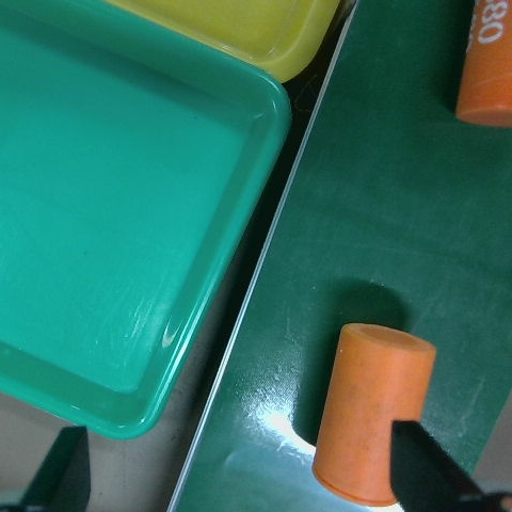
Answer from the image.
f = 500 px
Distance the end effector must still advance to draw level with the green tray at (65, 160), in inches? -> Approximately 7.0 inches.
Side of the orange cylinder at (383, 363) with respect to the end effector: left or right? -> Right, as far as I can tell.
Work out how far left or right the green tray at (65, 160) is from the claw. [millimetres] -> Just about 100 millimetres left.
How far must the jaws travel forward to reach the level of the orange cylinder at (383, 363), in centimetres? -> 7.8 centimetres more.
